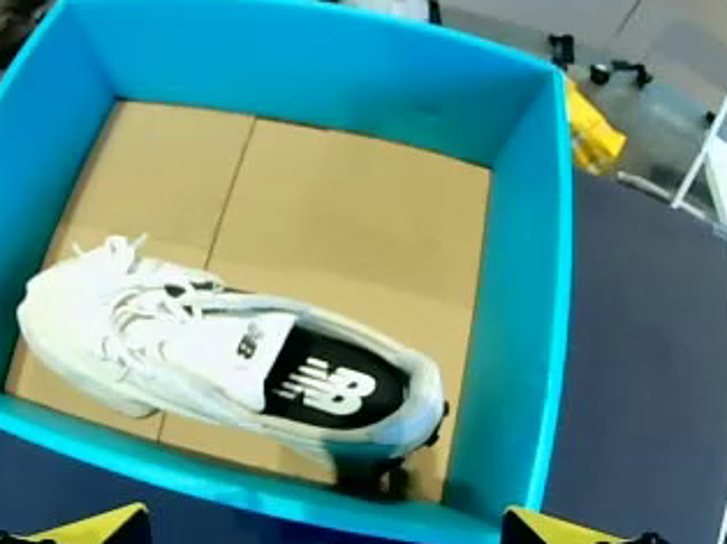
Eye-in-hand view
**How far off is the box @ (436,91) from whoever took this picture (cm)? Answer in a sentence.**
The box @ (436,91) sits 32.2 centimetres from the camera.

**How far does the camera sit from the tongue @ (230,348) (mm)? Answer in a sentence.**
The tongue @ (230,348) is at a depth of 243 millimetres.

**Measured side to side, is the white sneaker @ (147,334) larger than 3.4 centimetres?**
Yes

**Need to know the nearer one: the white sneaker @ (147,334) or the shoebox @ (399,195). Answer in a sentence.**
Between the white sneaker @ (147,334) and the shoebox @ (399,195), the lens is nearest to the white sneaker.

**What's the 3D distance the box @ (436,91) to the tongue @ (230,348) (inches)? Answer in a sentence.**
The box @ (436,91) and the tongue @ (230,348) are 9.5 inches apart.

